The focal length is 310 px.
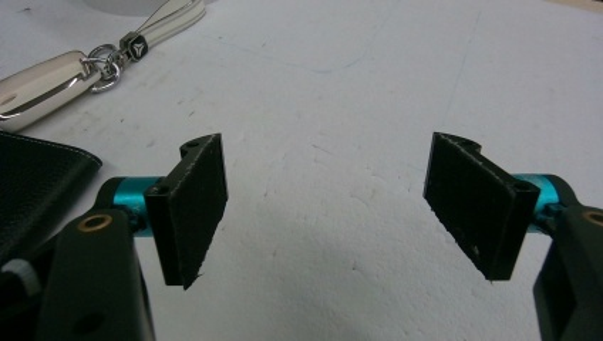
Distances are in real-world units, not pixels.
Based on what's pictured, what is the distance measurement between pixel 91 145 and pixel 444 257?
0.675 ft

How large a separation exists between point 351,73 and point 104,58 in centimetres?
17.5

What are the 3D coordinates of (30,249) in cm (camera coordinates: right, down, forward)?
(-12.6, 3.7, 14.3)

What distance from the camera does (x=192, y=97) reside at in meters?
0.211

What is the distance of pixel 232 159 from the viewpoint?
17.9 cm

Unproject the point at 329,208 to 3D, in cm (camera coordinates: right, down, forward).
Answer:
(1.5, 2.0, 16.0)

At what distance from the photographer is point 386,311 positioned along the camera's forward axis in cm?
13.1

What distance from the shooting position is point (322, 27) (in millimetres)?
262

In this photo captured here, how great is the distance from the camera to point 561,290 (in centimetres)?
6.5

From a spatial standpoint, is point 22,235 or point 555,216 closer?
point 555,216

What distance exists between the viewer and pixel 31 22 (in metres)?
0.268

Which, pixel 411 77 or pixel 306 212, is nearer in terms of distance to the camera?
pixel 306 212

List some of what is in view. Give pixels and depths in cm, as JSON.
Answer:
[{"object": "key fob", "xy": [39, 88], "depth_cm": 20.1}, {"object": "wallet", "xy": [34, 192], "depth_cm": 15.0}]

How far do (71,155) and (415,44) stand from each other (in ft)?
0.813

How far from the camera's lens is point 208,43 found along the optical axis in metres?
0.248

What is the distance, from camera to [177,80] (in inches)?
8.71

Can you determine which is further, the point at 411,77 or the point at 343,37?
the point at 343,37

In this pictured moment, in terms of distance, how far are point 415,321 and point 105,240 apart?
120 mm
